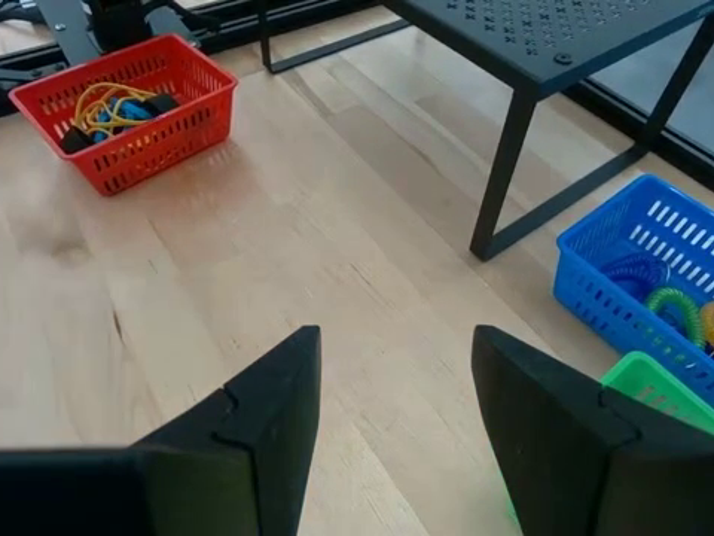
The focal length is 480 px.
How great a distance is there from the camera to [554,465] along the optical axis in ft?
0.239

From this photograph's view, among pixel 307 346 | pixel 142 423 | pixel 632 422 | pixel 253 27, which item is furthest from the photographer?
pixel 253 27

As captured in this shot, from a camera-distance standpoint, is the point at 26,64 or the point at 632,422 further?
the point at 26,64

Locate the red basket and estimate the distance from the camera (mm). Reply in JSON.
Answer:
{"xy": [122, 107], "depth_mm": 415}

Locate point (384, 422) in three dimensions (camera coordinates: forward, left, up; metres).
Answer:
(0.295, -0.017, -0.094)

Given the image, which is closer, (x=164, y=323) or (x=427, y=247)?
(x=164, y=323)

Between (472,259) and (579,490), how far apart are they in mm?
315

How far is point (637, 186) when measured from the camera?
1.136ft

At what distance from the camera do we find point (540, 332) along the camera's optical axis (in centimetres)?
33.6

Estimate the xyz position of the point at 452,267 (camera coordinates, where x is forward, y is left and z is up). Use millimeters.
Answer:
(368, -73, 1)

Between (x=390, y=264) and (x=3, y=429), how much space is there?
26.8 cm

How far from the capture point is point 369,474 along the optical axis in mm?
277

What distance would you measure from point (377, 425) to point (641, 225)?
9.94 inches

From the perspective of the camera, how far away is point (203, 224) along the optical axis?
1.269 ft

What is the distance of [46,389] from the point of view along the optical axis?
0.301 metres

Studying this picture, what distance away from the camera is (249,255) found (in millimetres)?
369

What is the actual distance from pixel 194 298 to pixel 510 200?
269mm

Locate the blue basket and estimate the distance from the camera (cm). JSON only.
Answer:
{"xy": [695, 283], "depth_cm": 35.3}

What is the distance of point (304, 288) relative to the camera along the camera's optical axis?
353mm
